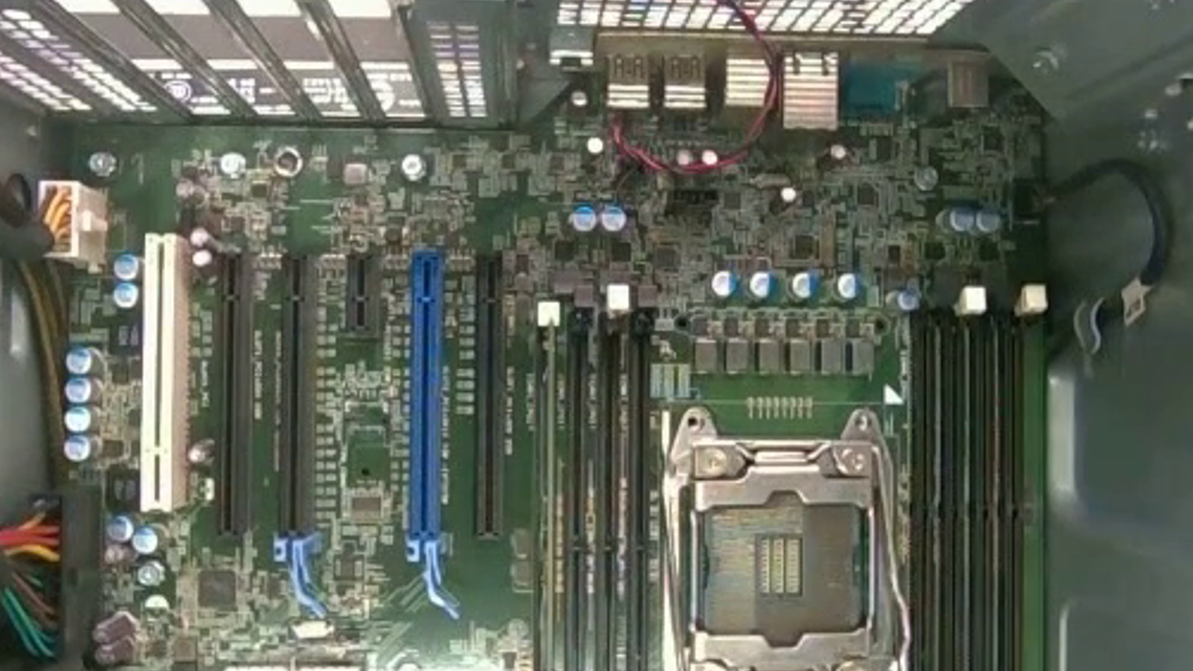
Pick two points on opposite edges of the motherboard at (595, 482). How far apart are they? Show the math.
Actual size ≈ 30.7 cm
Edges: (106, 499), (1041, 467)
Size in pixels = √((1041 − 106)² + (499 − 467)²) = 936 px
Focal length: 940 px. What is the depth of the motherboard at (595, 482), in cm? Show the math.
Depth = focal length × actual size / size in pixels = 940 × 30.7 / 936 = 30.8 cm
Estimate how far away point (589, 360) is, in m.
0.307
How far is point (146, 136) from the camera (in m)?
0.303
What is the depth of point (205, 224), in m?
0.303
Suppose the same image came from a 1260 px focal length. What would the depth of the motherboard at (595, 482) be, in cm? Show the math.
Depth = focal length × actual size / size in pixels = 1260 × 30.7 / 936 = 41.3 cm
